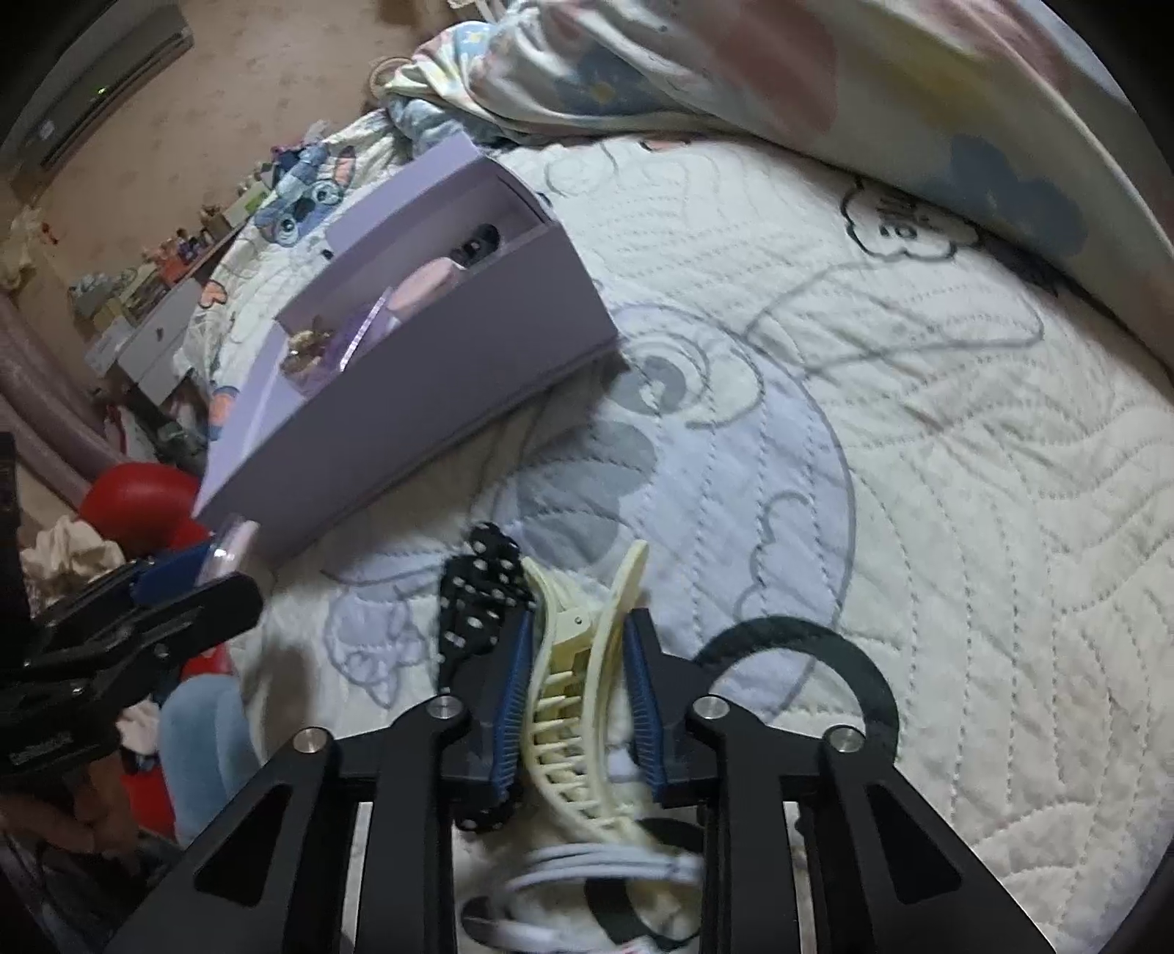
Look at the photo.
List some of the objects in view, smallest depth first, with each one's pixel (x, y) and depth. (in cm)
lavender box: [522, 318], 15.3 cm
gold hair clip: [305, 348], 29.6 cm

